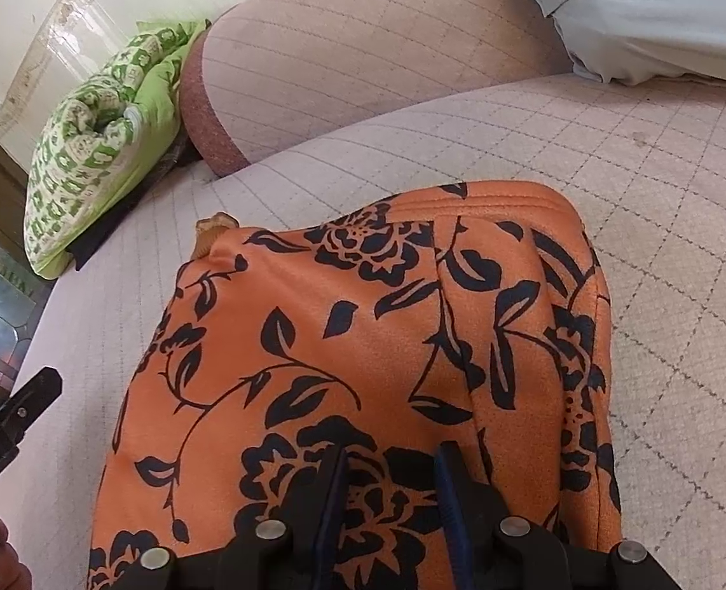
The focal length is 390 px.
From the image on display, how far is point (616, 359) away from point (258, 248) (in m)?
0.185

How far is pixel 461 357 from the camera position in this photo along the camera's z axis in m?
0.123

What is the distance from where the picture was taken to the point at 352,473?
0.112 metres

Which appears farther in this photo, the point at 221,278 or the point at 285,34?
the point at 285,34

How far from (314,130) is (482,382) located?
1.340ft

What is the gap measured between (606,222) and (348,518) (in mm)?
184

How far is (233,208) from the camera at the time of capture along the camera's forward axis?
38.8 cm

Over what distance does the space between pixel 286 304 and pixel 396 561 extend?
128mm

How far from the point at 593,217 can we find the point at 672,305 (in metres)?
0.067

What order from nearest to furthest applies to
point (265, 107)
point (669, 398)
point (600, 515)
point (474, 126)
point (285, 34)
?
1. point (600, 515)
2. point (669, 398)
3. point (474, 126)
4. point (285, 34)
5. point (265, 107)

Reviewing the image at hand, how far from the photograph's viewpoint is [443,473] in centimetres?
9.3

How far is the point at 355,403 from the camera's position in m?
0.130

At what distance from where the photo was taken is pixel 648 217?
0.542ft

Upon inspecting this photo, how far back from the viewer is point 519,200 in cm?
16.3

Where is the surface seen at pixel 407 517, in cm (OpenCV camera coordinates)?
(1.2, 6.3, 9.9)

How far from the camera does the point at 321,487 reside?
8.9 cm

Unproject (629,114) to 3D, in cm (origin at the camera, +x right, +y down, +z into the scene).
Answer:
(18.7, -14.0, 21.8)

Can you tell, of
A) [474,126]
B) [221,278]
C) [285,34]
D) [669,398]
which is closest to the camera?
[669,398]

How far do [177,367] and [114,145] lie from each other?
382mm

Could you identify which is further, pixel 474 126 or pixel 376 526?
pixel 474 126

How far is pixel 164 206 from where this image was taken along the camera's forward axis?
51.3cm

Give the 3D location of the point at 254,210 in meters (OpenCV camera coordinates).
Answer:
(-0.101, -0.081, 0.357)
